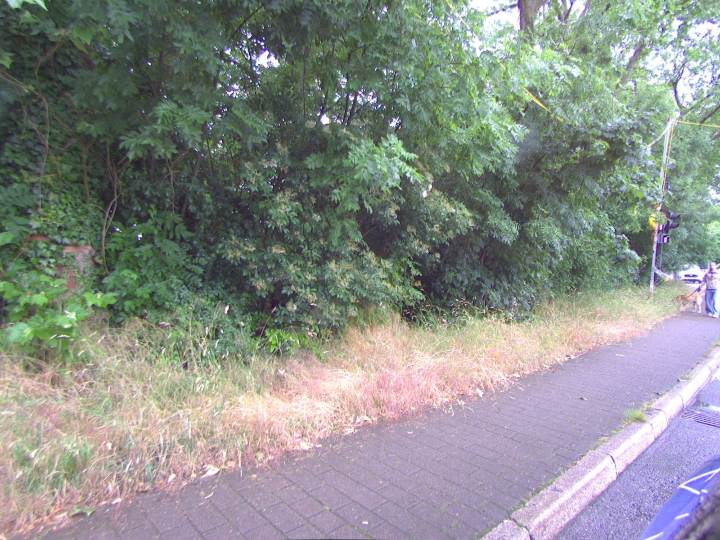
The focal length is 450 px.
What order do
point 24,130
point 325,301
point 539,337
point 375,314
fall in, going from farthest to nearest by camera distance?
point 539,337 > point 375,314 > point 325,301 > point 24,130

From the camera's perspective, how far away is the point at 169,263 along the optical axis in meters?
4.29

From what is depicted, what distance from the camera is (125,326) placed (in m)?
4.04

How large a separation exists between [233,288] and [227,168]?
4.15 feet

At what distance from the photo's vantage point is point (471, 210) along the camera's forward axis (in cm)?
710

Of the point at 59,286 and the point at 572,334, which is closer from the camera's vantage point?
the point at 59,286

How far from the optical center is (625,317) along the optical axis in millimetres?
10085

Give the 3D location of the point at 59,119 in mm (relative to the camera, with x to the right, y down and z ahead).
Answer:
(-2408, -1159, 3433)

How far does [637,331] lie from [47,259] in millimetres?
10030

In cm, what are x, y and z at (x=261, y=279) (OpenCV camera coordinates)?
(-104, 10, 467)

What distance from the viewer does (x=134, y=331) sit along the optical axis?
401 centimetres

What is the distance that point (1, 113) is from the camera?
11.9 ft

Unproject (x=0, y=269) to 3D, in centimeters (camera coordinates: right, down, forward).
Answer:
(-275, 0, 327)

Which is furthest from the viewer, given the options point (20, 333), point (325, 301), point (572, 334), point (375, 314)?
point (572, 334)

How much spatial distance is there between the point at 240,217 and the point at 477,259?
5834 millimetres

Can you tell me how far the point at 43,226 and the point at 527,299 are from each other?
873 centimetres

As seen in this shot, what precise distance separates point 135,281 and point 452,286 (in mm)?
5714

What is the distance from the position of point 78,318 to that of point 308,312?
2.34 meters

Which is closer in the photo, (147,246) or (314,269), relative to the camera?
(147,246)

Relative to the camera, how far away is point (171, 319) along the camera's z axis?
4187 mm

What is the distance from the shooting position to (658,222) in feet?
49.6

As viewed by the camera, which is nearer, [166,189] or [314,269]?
[166,189]

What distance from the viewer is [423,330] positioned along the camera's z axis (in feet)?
21.6
